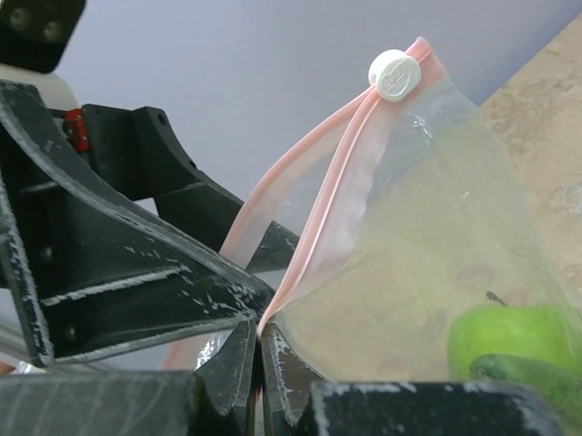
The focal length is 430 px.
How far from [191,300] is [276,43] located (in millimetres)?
447

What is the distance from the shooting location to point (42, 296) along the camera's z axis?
0.141 meters

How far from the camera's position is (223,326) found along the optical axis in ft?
0.492

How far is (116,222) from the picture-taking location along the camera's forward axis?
0.145m

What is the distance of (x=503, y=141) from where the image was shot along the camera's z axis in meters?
0.539

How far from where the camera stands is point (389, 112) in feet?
0.515

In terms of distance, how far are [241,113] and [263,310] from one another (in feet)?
1.467

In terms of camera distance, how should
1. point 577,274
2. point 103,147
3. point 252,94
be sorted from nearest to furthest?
point 103,147
point 577,274
point 252,94

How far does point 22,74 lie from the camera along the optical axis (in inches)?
6.61

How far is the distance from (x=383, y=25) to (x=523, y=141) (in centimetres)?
22.0

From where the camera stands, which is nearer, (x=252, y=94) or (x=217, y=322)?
(x=217, y=322)

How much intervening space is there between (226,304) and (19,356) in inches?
25.27

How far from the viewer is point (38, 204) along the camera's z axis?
145 mm

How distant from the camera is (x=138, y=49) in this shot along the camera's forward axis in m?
0.492

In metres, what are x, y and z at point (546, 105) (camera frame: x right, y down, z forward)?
(0.300, -0.132, 0.524)

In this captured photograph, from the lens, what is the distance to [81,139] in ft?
0.623

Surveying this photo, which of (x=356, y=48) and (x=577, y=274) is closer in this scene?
(x=577, y=274)

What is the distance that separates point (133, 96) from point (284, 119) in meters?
0.193

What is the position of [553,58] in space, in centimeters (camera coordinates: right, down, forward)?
(33.0, -20.0, 56.1)

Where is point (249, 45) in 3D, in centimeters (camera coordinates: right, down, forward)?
(-5.1, -20.9, 52.0)

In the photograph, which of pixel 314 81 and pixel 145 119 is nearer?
pixel 145 119

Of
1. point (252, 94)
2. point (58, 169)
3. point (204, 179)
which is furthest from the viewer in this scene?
point (252, 94)

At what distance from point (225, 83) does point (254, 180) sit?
13.9 centimetres
